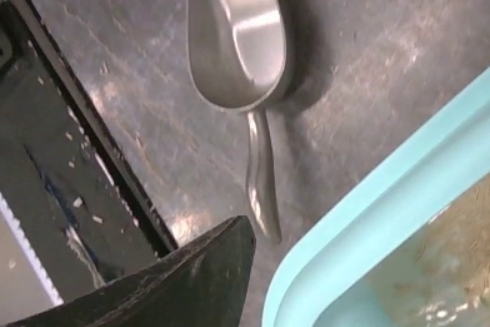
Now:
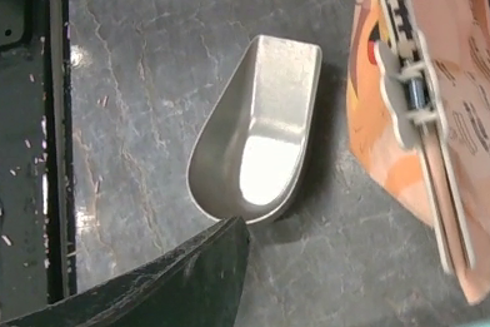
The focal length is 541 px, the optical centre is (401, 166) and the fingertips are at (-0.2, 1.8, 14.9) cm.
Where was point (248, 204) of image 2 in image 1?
[260, 87]
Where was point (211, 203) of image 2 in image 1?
[231, 100]
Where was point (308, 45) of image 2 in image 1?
out of view
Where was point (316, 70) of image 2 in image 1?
out of view
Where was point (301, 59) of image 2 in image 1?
out of view
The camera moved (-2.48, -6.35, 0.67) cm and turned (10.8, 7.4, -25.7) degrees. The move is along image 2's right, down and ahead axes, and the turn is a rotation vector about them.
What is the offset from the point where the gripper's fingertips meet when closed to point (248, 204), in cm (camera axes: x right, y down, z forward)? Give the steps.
In image 1: (260, 87)
Lens distortion: small
With the camera's turn undone = (260, 87) rotated by (-10.8, -7.4, 25.7) degrees = (216, 115)
Disparity in y = 115 - 204 = -89 px
Pixels from centre = 115 - 166 = -51 px
Depth = (focal length · move down - pixels from centre · move ahead) / disparity = (541 · (-6.35) - (-51) · 0.67) / (-89) = (-3435.35 - (-34.17)) / (-89) = -3401.18 / (-89) = 38.2 cm
Right of the camera = (x - centre x) · depth / focal length = (248 - 401) · 38.2 / 541 = -10.8 cm
Down from the camera = (y - centre y) · depth / focal length = (204 - 166) · 38.2 / 541 = 2.7 cm
Offset = (right, down, depth) - fingertips = (-10.8, 2.7, 38.2) - (-0.2, 1.8, 14.9) = (-10.6, 0.9, 23.3) cm
Between the fingers? no
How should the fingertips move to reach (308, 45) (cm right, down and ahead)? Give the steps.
In image 1: out of view, so can't triangulate
Depth ≈ 38.7 cm
Right of the camera = (x - centre x) · depth / focal length = (308 - 401) · 38.7 / 541 = -6.7 cm
Down from the camera = (y - centre y) · depth / focal length = (45 - 166) · 38.7 / 541 = -8.7 cm
Offset = (right, down, depth) - fingertips = (-6.7, -8.7, 38.7) - (-0.2, 1.8, 14.9) = (-6.5, -10.5, 23.8) cm
Between the fingers? no
